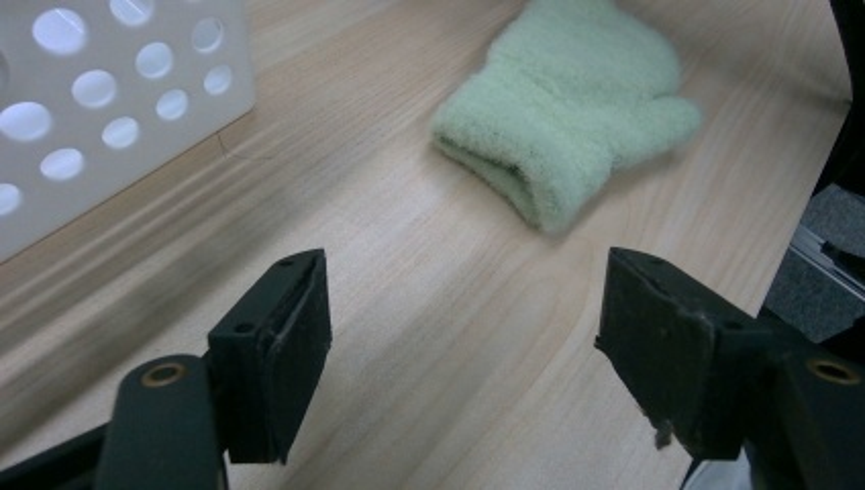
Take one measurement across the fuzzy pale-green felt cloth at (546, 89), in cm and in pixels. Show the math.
Actual span ≈ 7.0 cm
Edges: (494, 45), (633, 162)
Span in the image = √((633 - 494)² + (162 - 45)²) = 182 px
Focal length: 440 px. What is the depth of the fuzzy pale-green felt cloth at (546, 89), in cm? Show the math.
Depth = focal length × actual span / span in the image = 440 × 7.0 / 182 = 16.9 cm
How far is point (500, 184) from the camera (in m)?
0.153
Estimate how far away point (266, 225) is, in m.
0.135
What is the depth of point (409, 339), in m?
0.128
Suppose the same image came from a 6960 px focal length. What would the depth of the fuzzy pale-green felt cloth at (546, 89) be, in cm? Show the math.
Depth = focal length × actual span / span in the image = 6960 × 7.0 / 182 = 267.7 cm
